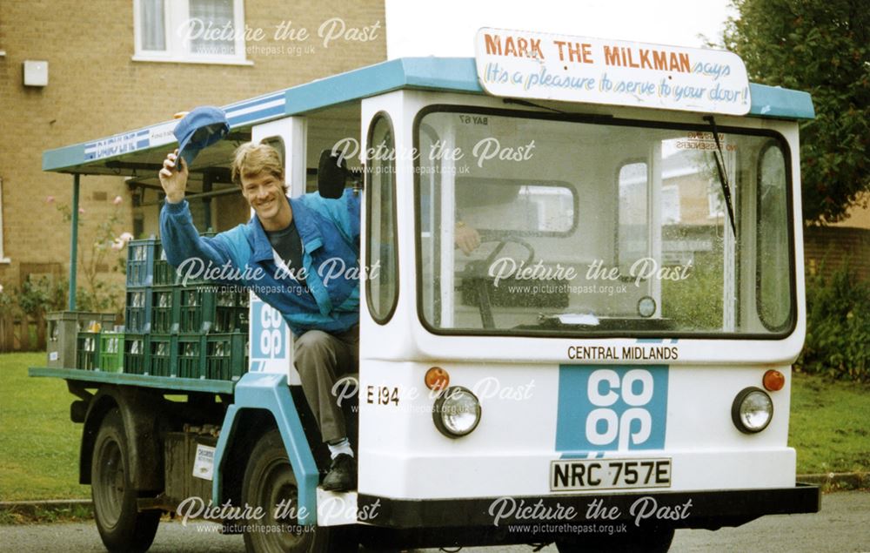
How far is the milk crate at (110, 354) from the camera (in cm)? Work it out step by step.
Opposite edges: (112, 331), (111, 372)
Actual span: about 25.5 cm
Span in the image = sqrt((112 - 111)^2 + (372 - 331)^2) = 41 px
Focal length: about 1440 px
Depth = focal length * actual span / span in the image = 1440 * 25.5 / 41 = 895.6 cm
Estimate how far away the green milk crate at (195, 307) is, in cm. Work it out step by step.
Opposite edges: (197, 287), (197, 333)
Actual span: about 25.8 cm
Span in the image = 333 - 287 = 46 px
Depth = focal length * actual span / span in the image = 1440 * 25.8 / 46 = 807.7 cm
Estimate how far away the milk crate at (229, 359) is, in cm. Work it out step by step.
Opposite edges: (227, 333), (227, 380)
Actual span: about 24.4 cm
Span in the image = 380 - 333 = 47 px
Depth = focal length * actual span / span in the image = 1440 * 24.4 / 47 = 747.6 cm
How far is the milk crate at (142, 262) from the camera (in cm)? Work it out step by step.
Opposite edges: (143, 239), (141, 287)
Actual span: about 28.9 cm
Span in the image = sqrt((143 - 141)^2 + (287 - 239)^2) = 48 px
Depth = focal length * actual span / span in the image = 1440 * 28.9 / 48 = 867.0 cm
